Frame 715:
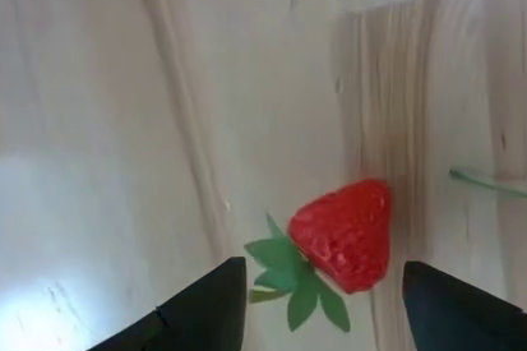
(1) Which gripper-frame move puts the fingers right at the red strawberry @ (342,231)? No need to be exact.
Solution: Right 0 cm, up 1 cm and forward 1 cm.
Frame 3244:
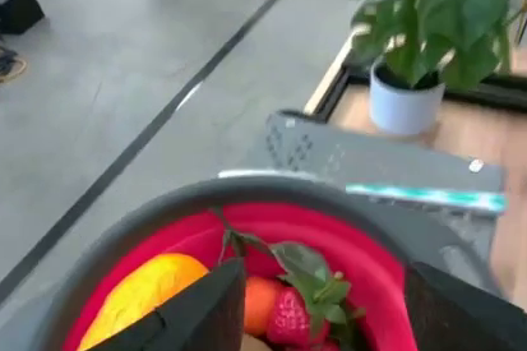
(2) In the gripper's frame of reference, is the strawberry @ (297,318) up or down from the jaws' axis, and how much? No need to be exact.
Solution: Down 8 cm.
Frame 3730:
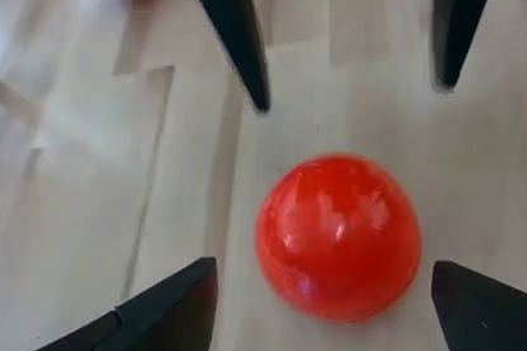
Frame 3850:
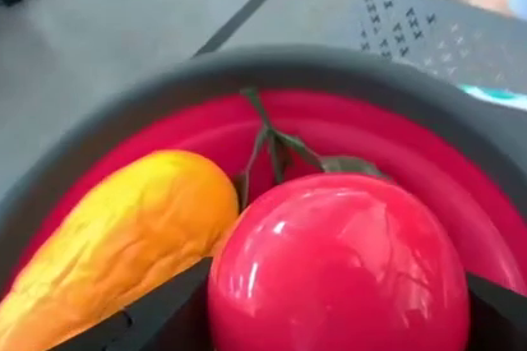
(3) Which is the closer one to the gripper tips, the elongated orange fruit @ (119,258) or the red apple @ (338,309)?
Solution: The red apple.
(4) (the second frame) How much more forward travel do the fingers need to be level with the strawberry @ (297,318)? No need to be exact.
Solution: ~9 cm.
